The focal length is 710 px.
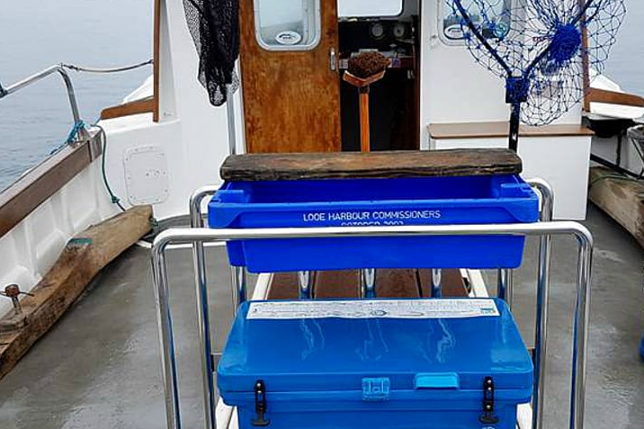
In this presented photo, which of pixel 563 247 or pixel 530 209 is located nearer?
pixel 530 209

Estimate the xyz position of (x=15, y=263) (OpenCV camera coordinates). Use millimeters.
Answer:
(-1573, 249, 3776)

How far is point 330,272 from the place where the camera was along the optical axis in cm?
285

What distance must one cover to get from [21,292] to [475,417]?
2.72 m

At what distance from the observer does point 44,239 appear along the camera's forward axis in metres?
4.12

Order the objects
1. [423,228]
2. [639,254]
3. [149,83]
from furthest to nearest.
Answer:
[149,83]
[639,254]
[423,228]

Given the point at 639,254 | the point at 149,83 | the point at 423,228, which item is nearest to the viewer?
the point at 423,228

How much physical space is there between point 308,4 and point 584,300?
3777 mm

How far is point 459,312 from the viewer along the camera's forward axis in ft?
6.45

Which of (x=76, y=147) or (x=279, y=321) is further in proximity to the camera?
(x=76, y=147)

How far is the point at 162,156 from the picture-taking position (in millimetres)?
4966

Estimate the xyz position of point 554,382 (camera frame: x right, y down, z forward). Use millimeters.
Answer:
(976, 705, 2956)

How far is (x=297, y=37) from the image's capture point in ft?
16.5

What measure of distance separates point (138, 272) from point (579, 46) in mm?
2755

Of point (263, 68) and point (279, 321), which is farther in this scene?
point (263, 68)

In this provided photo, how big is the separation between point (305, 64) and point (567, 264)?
2.26 m

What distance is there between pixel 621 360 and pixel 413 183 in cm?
162

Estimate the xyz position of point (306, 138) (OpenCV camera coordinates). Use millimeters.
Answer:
(-111, -552, 5209)

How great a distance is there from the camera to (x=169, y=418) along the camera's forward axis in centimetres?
179

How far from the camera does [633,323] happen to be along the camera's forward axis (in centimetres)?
344

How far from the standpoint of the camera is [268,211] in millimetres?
1753

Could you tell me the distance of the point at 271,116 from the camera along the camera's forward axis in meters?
5.16

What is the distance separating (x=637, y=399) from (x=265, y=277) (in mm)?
1566
